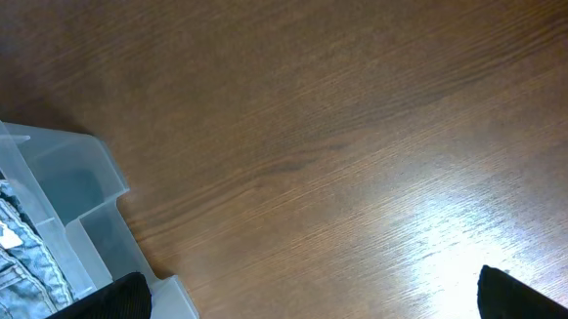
end effector lateral offset to the denim at x=21, y=305 - Left: 21.2 cm.
sensor-to-denim at x=21, y=305 distance - 23.9 cm.
Camera frame vertical offset sign from the gripper's centerline for the denim at x=21, y=305 - Down.
